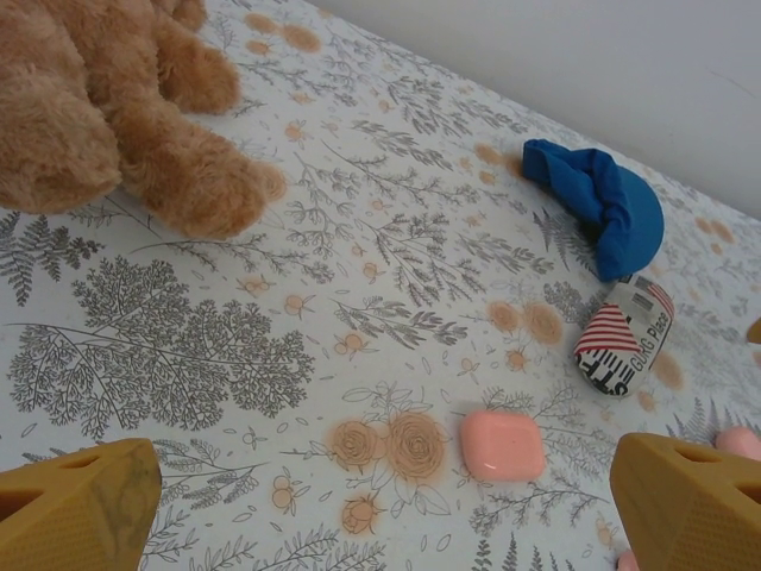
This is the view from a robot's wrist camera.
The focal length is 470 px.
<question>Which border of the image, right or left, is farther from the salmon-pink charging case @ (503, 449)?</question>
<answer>left</answer>
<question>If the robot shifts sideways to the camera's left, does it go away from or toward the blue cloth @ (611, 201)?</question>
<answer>away from</answer>
